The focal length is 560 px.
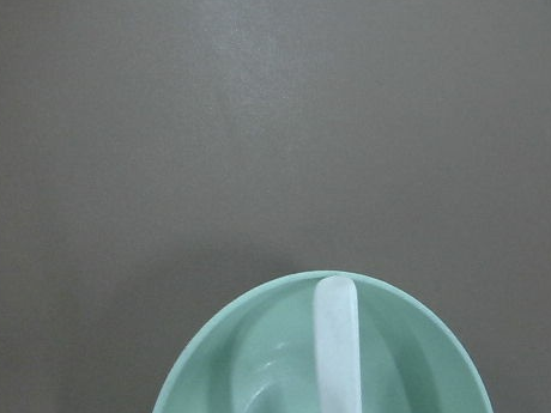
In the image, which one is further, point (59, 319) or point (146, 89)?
point (146, 89)

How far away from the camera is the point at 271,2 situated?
31.5cm

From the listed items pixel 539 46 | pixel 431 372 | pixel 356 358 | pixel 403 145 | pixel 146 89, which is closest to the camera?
pixel 356 358

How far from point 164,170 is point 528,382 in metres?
0.218

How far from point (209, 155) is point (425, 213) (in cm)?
12.1

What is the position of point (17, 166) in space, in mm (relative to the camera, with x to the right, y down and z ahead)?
(-115, -18, 256)

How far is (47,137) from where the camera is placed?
26.2 cm

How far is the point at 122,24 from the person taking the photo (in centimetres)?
28.8

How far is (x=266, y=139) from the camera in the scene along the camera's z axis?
290 mm

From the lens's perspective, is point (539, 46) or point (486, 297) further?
point (539, 46)

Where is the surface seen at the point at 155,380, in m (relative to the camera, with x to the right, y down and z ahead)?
(-0.051, 0.074, 0.245)

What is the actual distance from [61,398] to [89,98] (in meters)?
0.135

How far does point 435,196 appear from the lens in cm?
30.7

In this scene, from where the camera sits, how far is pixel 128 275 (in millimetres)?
254

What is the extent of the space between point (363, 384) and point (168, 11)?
0.701 feet

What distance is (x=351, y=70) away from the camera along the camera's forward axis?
31.6 centimetres

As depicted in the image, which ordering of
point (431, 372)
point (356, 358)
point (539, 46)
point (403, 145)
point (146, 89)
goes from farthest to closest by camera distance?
point (539, 46) → point (403, 145) → point (146, 89) → point (431, 372) → point (356, 358)

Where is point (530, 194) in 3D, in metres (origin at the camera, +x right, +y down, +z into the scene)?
(0.152, -0.007, 0.324)

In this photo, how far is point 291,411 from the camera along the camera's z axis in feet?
0.823

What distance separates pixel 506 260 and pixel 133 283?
0.655 feet

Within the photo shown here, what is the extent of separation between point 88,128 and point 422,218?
0.581 ft

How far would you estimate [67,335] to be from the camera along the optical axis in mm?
242
